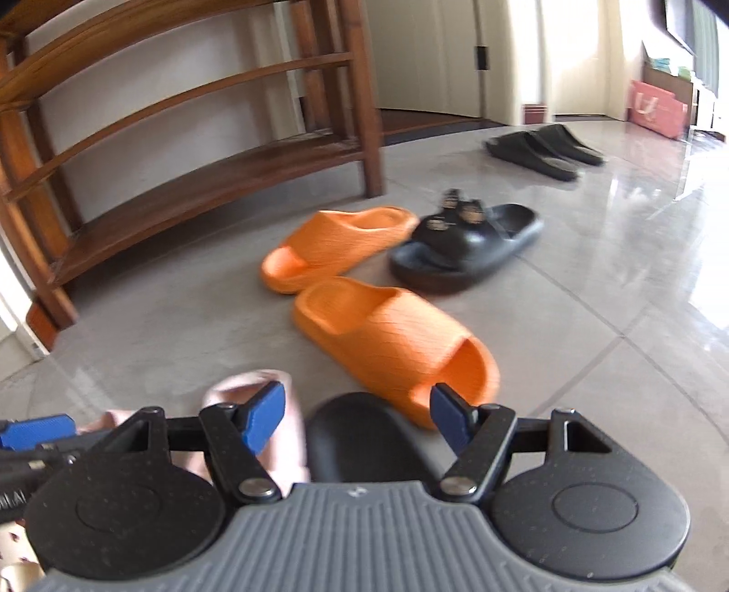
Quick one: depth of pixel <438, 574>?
Relative to the camera, pixel <438, 574> sits at a depth of 37 millimeters.
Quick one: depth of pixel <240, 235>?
Relative to the camera, pixel <240, 235> sits at a depth of 597 millimeters.
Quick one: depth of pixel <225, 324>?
Relative to the camera, pixel <225, 324> sits at a depth of 424 millimeters.
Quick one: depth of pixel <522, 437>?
Relative to the camera, pixel <522, 437> sits at a depth of 78 millimeters.
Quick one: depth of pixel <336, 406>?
Relative to the camera, pixel <336, 406> sits at a depth of 288 millimeters.
